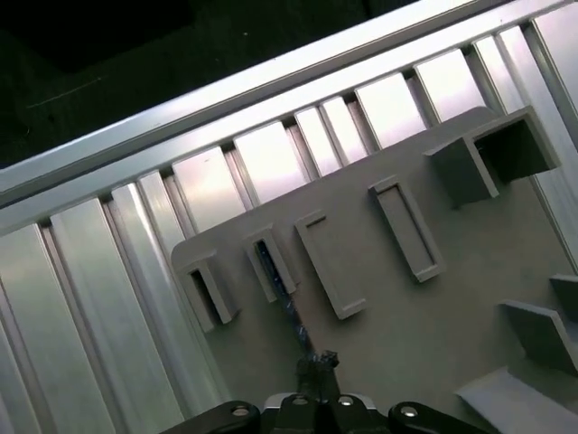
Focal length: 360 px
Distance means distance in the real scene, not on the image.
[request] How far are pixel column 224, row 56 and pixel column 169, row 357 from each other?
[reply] around 1.003 m
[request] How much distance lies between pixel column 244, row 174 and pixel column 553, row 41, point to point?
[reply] around 0.206 m
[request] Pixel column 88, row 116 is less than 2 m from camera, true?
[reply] yes
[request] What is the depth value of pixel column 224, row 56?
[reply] around 1.032 m
